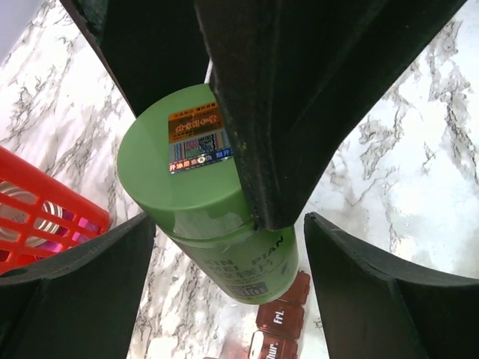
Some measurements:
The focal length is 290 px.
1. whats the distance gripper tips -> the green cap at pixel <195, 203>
Approx. 78 millimetres.
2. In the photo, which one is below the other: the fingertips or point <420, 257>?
Point <420, 257>.
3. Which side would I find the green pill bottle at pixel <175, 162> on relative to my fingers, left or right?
Left.
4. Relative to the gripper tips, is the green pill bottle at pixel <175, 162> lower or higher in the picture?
Higher.
